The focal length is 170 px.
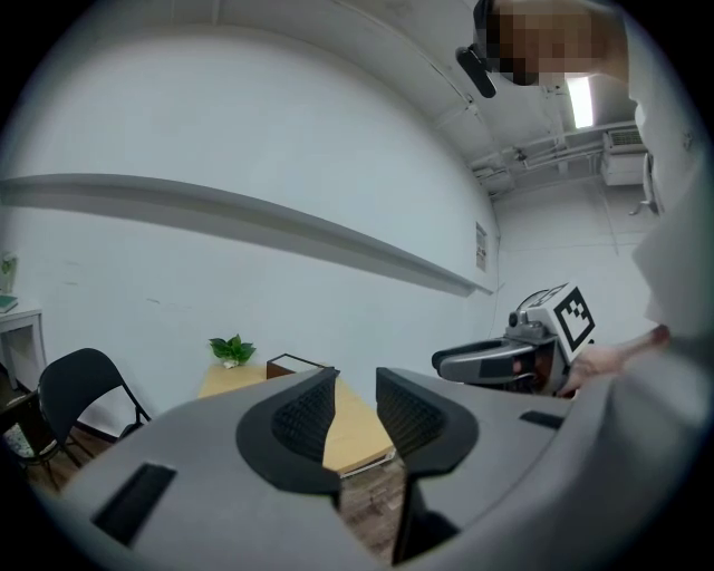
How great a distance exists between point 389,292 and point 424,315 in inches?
18.96

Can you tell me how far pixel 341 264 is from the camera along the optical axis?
3.272ft

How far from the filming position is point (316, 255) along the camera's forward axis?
2.990 ft

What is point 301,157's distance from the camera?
0.691m

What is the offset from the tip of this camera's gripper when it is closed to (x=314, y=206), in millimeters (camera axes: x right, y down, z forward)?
(-214, -424, 626)

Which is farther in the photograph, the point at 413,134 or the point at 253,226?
the point at 413,134

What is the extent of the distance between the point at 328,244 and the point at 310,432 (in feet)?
3.078

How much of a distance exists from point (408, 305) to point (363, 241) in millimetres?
653

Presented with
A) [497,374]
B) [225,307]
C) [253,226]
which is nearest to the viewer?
[497,374]

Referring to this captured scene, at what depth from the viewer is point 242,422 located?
0.152 feet

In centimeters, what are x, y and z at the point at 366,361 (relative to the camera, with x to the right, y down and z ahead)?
(5.9, 53.1, 110.5)

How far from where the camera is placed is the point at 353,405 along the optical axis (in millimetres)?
590

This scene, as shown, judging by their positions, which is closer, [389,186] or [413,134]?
[389,186]

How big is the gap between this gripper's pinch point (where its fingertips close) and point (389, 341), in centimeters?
119.2

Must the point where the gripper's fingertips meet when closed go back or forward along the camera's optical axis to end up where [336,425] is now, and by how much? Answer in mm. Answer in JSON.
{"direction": "forward", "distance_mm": 352}

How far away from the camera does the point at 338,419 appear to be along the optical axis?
0.493m

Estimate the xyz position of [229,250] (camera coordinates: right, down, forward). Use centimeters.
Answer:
(-60.9, -16.7, 67.6)

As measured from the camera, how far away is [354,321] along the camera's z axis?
1.048 meters

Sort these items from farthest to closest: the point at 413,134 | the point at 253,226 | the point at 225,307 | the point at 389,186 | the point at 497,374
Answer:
the point at 413,134, the point at 389,186, the point at 253,226, the point at 225,307, the point at 497,374

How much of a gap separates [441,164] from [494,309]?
2279mm

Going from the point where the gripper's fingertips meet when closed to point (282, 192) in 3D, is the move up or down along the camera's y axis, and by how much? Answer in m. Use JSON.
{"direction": "up", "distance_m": 0.467}

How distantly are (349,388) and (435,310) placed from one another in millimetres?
1172

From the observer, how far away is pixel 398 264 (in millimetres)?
1254

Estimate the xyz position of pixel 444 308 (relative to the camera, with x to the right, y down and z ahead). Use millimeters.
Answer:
(899, 238, 1627)

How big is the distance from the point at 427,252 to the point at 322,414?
129.2 cm

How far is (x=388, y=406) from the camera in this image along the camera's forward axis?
8.7 centimetres

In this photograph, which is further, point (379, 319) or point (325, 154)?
point (379, 319)
